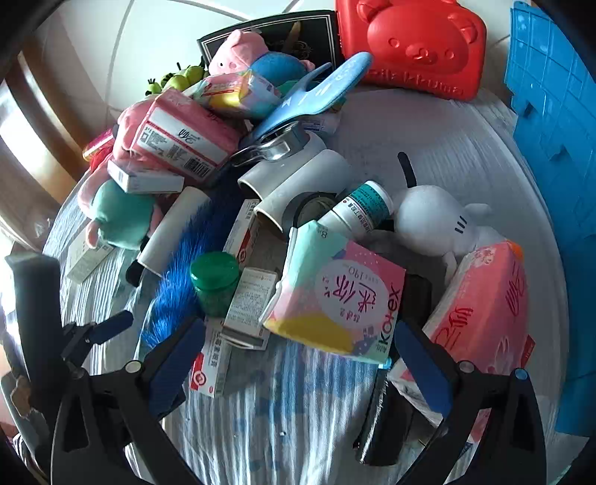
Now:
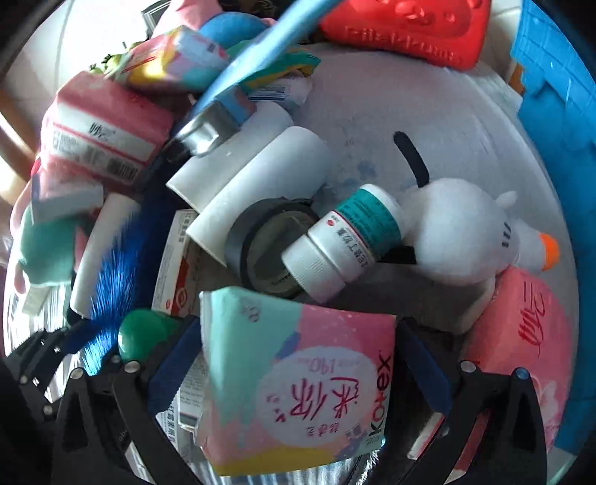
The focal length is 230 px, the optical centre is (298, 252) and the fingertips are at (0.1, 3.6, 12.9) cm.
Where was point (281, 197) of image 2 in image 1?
[317, 191]
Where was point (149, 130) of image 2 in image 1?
[224, 141]
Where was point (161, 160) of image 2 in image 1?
[229, 165]
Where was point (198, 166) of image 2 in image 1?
[265, 169]
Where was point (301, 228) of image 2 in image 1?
[328, 209]
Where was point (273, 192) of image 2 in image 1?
[313, 188]
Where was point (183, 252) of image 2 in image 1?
[248, 225]
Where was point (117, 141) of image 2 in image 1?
[199, 145]
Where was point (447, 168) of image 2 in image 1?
[438, 181]
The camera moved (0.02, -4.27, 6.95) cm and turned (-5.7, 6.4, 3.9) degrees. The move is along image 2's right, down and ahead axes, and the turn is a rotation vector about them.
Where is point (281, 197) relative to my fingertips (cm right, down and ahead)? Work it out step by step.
In image 1: (317, 191)
Lens distortion: too large to triangulate
Depth by eye ≈ 11.9 cm
Right of the camera = (x - centre x) · depth / focal length = (281 - 298) · 11.9 / 230 = -0.9 cm
Down from the camera = (y - centre y) · depth / focal length = (197 - 252) · 11.9 / 230 = -2.8 cm
From the fingertips = (right, down, depth) - fingertips = (-0.9, -2.8, 11.9) - (0.1, 3.6, 12.9) = (-1.0, -6.4, -1.0) cm
Is that point where the fingertips would close? no
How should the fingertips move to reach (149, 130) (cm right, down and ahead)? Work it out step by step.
In image 1: (224, 141)
Lens distortion: too large to triangulate
Depth by eye ≈ 13.1 cm
Right of the camera ≈ -11.5 cm
Down from the camera ≈ -9.5 cm
From the fingertips = (right, down, depth) - fingertips = (-11.5, -9.5, 13.1) - (0.1, 3.6, 12.9) = (-11.6, -13.1, 0.2) cm
Is that point where the fingertips would close? no
